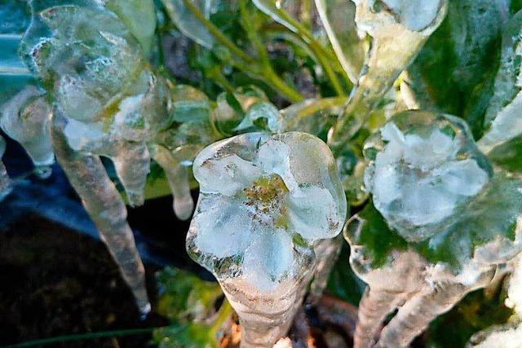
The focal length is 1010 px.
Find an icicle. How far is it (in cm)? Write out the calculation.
Location: (103, 211)
Endpoints: (55, 115), (148, 310)
Span in the image = sqrt((148 - 55)**2 + (310 - 115)**2) = 216 px
True span ~ 4.4 cm
Depth = focal length * true span / span in the image = 1010 * 4.4 / 216 = 20.6 cm
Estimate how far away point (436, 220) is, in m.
0.172
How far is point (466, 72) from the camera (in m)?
0.195
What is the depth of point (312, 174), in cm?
15.5
